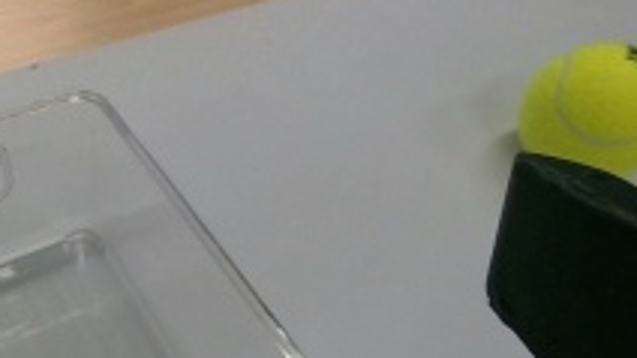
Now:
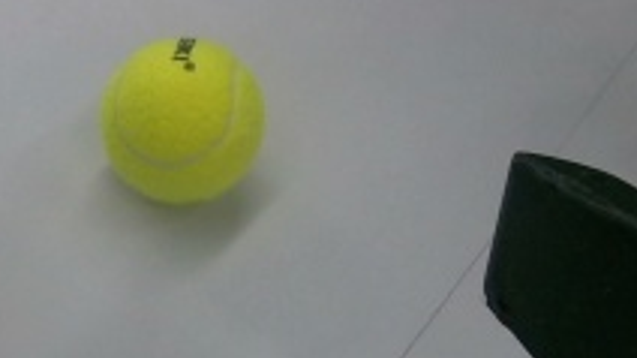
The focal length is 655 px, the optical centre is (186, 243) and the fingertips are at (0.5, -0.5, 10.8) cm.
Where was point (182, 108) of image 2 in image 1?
[629, 99]
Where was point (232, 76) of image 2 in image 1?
out of view
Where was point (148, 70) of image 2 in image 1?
[602, 62]
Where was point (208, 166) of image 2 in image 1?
[631, 152]
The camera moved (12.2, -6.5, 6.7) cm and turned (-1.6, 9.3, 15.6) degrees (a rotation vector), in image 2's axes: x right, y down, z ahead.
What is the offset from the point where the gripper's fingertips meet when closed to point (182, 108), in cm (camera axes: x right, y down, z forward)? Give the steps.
In image 1: (629, 99)
Lens distortion: small
Without the rotation = (629, 99) rotated by (1.6, -9.3, -15.6) degrees = (441, 1)
Parallax in x = 441 − 182 = 259 px
Pixels from centre = 441 − 186 = 255 px
Depth = (focal length × move right − pixels from centre × move ahead) / parallax = (655 × 12.2 − 255 × 6.7) / 259 = (7991 − 1708.5) / 259 = 6282.5 / 259 = 24.3 cm
Right of the camera = (x − centre x) × depth / focal length = (182 − 186) × 24.3 / 655 = -0.1 cm
Down from the camera = (y − centre y) × depth / focal length = (108 − 243) × 24.3 / 655 = -5.0 cm
Offset = (right, down, depth) − fingertips = (-0.1, -5.0, 24.3) − (0.5, -0.5, 10.8) = (-0.6, -4.5, 13.5) cm
Between the fingers? no
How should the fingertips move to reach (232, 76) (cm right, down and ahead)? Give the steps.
In image 1: out of view, so can't triangulate
Depth ≈ 24.6 cm
Right of the camera = (x − centre x) × depth / focal length = (232 − 186) × 24.6 / 655 = 1.7 cm
Down from the camera = (y − centre y) × depth / focal length = (76 − 243) × 24.6 / 655 = -6.3 cm
Offset = (right, down, depth) − fingertips = (1.7, -6.3, 24.6) − (0.5, -0.5, 10.8) = (1.2, -5.8, 13.8) cm
Between the fingers? no
